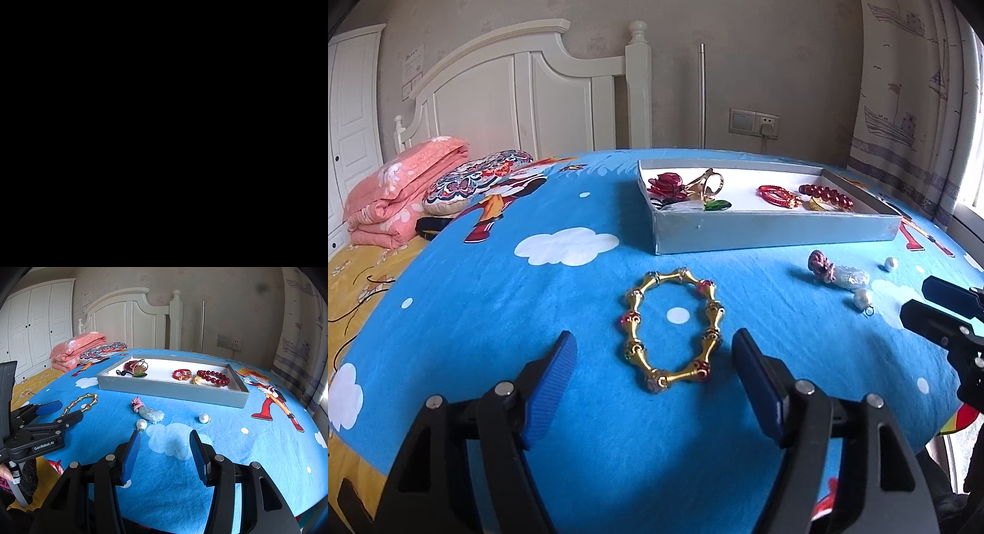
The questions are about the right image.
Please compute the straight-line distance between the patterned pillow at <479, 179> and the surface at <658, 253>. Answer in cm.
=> about 60.1 cm
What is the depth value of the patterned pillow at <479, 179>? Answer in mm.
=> about 535 mm
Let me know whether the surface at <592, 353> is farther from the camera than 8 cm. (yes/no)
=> yes
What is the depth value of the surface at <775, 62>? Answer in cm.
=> about 62.2 cm
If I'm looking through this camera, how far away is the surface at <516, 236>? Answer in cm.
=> about 22.4 cm
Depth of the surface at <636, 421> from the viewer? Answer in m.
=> about 0.095 m
